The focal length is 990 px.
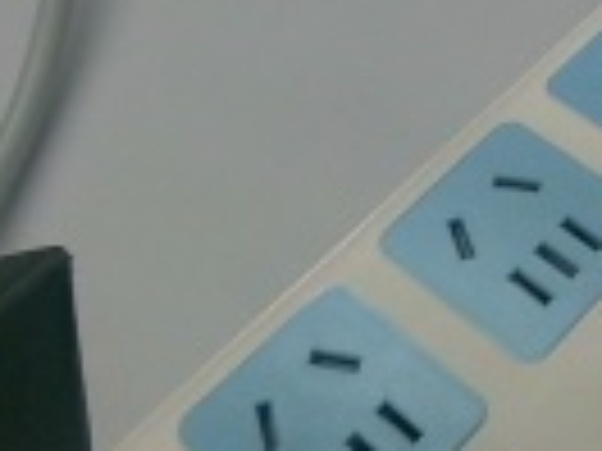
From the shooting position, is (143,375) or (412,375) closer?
(412,375)

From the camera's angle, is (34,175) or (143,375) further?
(34,175)

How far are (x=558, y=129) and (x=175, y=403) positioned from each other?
0.253ft

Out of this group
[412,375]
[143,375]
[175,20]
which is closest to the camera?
[412,375]

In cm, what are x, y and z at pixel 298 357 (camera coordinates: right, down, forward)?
(0.0, 2.0, 15.3)

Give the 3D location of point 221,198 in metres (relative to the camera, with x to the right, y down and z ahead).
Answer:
(-0.015, -0.006, 0.210)

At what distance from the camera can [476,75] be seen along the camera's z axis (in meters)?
0.214

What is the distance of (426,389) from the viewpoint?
146mm

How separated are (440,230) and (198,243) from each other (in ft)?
0.202

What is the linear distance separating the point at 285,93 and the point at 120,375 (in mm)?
71

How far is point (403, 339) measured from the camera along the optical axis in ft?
0.496

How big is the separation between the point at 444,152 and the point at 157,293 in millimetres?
66

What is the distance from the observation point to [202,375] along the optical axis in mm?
155

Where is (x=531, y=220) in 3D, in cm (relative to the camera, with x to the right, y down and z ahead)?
(3.8, -0.1, 15.8)

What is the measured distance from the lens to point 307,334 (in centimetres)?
15.5

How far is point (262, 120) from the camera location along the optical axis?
0.219 metres

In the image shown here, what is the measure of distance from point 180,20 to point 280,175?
0.178 feet

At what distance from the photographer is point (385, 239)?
16.2 centimetres

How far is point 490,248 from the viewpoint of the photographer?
157mm

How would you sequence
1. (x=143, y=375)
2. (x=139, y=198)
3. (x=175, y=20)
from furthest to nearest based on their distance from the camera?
(x=175, y=20) > (x=139, y=198) > (x=143, y=375)

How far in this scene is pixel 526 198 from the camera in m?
0.160
